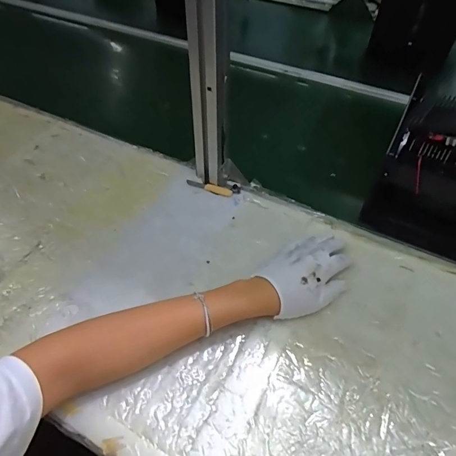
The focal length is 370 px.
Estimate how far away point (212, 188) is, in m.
0.609
